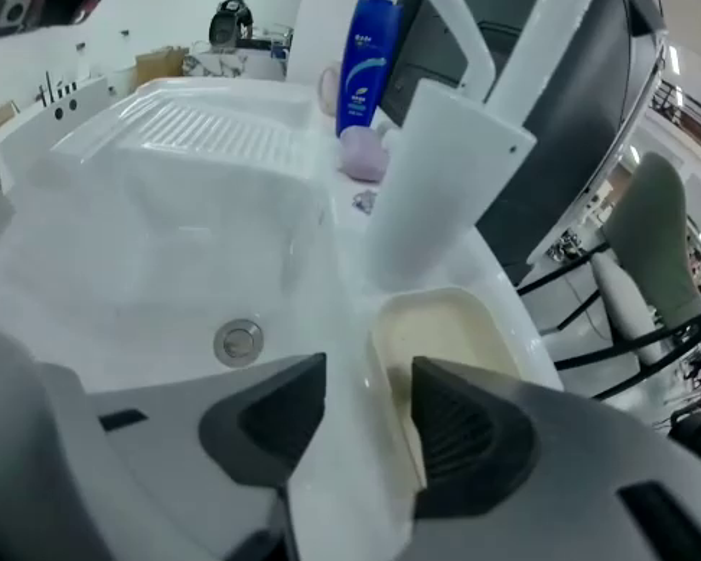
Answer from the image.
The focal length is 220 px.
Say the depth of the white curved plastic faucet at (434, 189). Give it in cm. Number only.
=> 7.7
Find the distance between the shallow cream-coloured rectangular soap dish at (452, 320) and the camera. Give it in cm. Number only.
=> 12.8
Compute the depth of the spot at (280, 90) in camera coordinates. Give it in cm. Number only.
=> 32.2
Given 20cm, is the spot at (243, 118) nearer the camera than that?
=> No
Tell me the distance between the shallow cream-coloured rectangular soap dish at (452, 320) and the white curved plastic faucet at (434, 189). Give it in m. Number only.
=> 0.085
